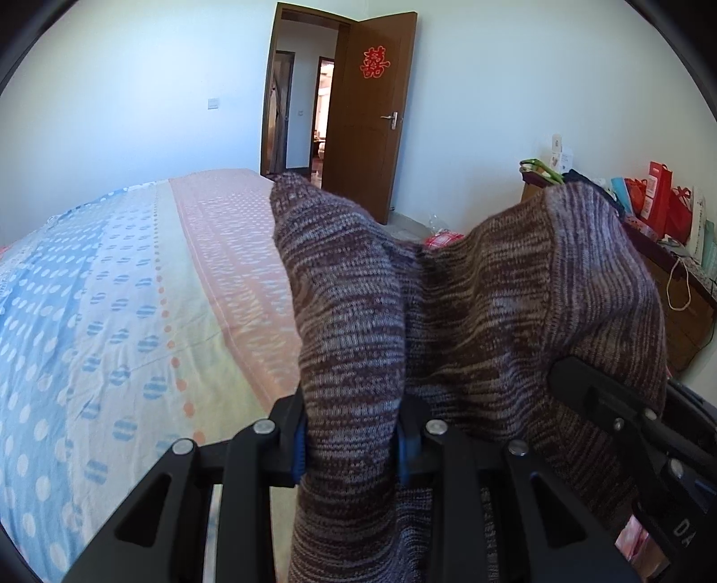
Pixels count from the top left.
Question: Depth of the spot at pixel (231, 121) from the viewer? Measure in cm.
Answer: 167.6

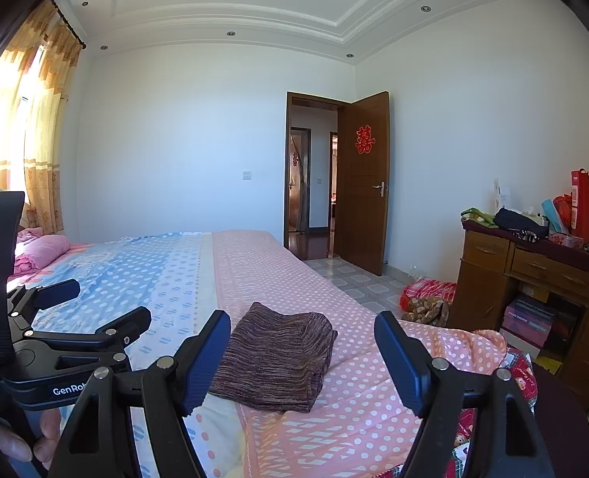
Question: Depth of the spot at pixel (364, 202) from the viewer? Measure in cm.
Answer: 265.9

